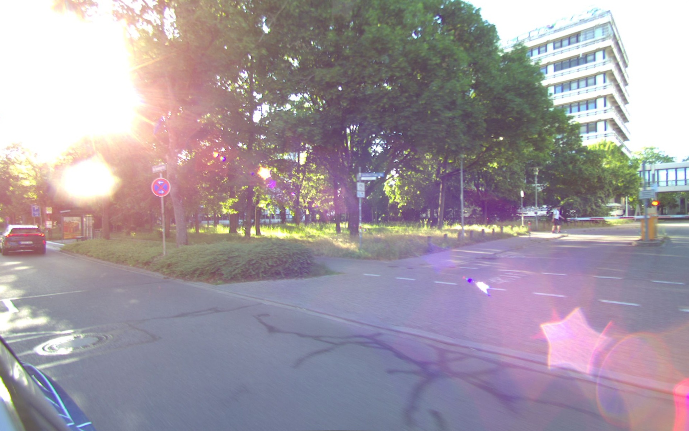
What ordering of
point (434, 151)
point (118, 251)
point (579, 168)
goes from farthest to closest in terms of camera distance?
1. point (579, 168)
2. point (118, 251)
3. point (434, 151)

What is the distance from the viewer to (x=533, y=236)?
63.8ft

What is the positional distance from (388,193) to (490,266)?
25332 millimetres

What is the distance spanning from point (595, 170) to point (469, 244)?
77.6ft

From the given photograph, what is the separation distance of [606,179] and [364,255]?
3056cm

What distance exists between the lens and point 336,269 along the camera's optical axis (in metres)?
10.4

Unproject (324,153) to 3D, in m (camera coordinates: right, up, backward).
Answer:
(-0.63, 2.63, -15.96)

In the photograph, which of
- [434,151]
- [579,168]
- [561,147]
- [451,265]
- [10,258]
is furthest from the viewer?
[561,147]

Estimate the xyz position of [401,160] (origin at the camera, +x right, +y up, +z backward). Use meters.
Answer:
(3.33, 2.84, -19.26)

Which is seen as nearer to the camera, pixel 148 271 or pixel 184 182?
pixel 148 271

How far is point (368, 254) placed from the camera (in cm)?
1248

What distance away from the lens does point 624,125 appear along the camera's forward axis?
70996 millimetres

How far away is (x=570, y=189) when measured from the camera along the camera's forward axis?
3230 cm

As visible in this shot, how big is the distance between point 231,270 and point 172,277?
7.46 ft

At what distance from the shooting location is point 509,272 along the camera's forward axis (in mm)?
8672

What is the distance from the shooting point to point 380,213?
155ft

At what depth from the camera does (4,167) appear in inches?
1894

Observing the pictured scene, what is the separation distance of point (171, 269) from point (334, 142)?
23.2 feet

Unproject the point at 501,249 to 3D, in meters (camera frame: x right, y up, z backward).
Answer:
(6.21, -1.30, -13.68)

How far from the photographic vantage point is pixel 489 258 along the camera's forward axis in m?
11.7

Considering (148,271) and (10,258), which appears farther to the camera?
(10,258)

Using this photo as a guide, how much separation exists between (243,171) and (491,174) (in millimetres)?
22720

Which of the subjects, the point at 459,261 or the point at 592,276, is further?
the point at 459,261
